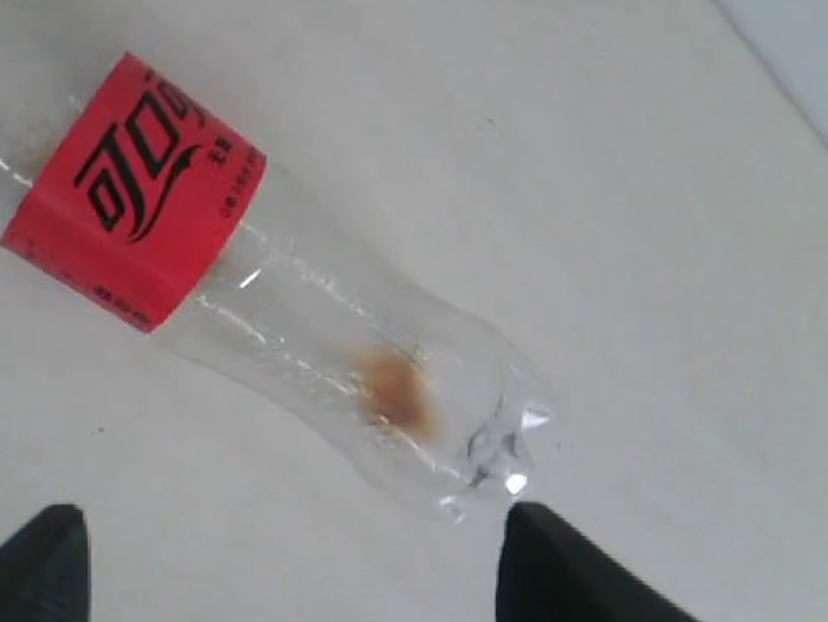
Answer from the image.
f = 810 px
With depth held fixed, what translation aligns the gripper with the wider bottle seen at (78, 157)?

2.0 inches left, 1.8 inches up

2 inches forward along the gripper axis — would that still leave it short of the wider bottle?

yep

